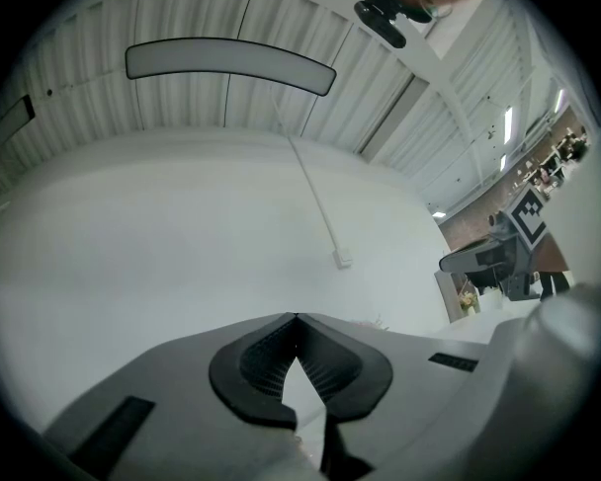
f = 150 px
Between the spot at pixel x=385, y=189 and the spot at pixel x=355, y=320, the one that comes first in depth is the spot at pixel x=355, y=320.
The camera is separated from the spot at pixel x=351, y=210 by 1009 millimeters.
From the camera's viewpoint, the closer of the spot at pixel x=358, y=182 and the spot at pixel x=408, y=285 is the spot at pixel x=408, y=285.
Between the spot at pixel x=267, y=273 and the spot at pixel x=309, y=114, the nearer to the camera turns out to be the spot at pixel x=267, y=273.
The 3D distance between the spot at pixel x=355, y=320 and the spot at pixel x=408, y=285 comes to 552 millimeters.
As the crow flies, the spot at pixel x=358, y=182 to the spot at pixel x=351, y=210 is 464 millimeters.
